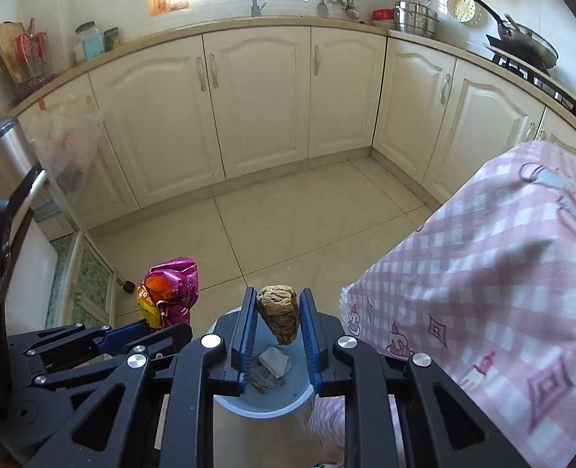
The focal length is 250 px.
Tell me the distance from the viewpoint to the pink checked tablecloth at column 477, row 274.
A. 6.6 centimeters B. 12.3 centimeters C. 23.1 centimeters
B
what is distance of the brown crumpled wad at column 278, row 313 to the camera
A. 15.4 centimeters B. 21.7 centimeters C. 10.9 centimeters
C
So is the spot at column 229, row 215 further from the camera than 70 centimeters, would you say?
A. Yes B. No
A
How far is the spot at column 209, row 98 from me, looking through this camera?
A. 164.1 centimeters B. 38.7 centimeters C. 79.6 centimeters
C
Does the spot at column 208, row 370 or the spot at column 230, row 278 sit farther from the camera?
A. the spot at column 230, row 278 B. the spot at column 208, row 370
A
